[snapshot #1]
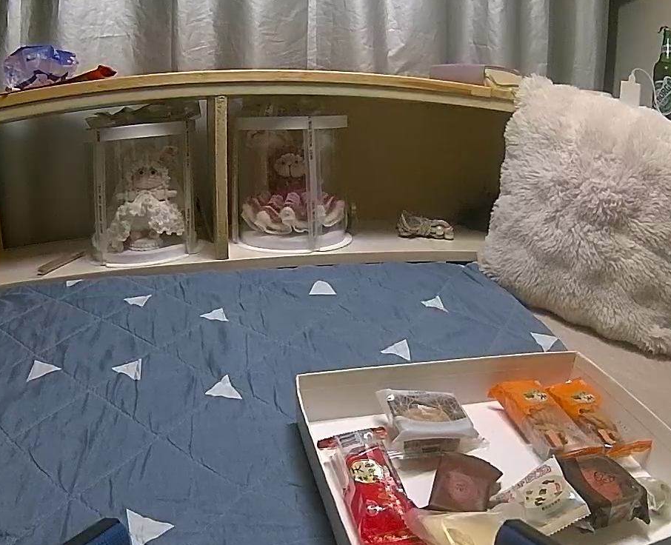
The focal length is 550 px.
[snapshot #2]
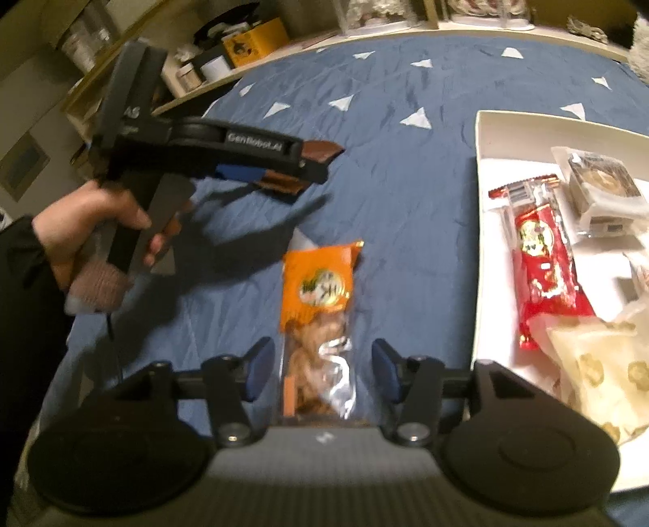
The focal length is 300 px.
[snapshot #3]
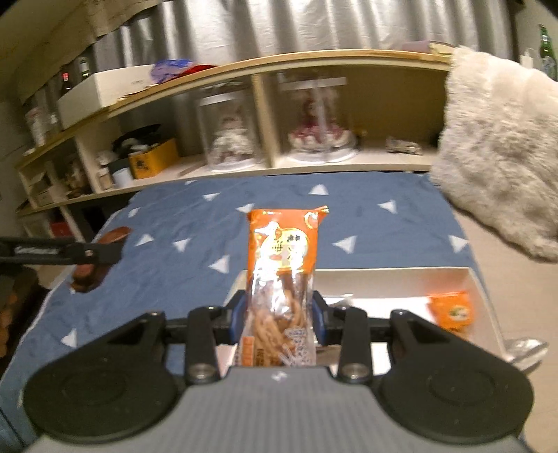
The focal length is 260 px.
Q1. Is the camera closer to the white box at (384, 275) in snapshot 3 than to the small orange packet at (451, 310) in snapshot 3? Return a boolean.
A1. false

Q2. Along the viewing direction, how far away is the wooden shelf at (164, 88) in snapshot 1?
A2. 29.3 inches

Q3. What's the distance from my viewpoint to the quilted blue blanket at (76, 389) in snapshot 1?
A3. 20.2 inches

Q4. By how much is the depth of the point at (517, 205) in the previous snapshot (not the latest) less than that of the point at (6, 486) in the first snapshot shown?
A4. 7.6 inches

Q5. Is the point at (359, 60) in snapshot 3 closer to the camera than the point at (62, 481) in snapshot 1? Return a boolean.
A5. false

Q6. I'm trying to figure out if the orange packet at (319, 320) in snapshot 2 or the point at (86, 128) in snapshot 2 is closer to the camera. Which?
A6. the orange packet at (319, 320) in snapshot 2

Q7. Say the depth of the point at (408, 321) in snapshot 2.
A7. 7.7 inches

